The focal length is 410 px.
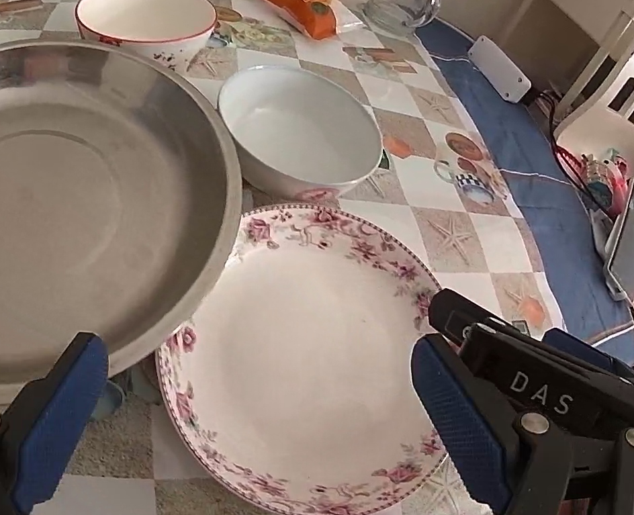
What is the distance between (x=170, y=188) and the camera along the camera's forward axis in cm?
22.0

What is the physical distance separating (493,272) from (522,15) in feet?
1.963

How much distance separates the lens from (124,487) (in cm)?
15.8

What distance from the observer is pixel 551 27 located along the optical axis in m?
0.656

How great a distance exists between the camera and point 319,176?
28.5 cm

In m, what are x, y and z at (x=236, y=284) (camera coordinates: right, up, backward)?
(-0.045, -0.015, -0.230)

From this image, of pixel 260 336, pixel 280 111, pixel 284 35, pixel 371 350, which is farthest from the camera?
pixel 284 35

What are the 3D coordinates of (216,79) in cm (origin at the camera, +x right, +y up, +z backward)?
(-8.5, 15.5, -32.7)

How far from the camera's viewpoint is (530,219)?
15.85 inches

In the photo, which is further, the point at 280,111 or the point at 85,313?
the point at 280,111

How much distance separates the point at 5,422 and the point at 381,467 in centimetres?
19.0

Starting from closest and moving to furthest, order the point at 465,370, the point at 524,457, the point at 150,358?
1. the point at 524,457
2. the point at 465,370
3. the point at 150,358

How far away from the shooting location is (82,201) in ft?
0.641

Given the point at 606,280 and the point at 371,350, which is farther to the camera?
the point at 606,280

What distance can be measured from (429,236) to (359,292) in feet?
0.313

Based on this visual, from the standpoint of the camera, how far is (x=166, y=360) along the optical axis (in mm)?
175

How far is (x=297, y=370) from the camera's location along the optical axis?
0.221m

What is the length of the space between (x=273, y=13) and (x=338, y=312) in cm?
37.9

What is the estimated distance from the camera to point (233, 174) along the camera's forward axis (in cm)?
20.2

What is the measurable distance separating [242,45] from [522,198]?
1.115ft

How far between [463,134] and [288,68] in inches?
9.54

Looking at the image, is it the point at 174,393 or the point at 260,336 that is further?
the point at 260,336

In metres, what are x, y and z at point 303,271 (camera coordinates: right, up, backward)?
(-0.008, -0.009, -0.253)
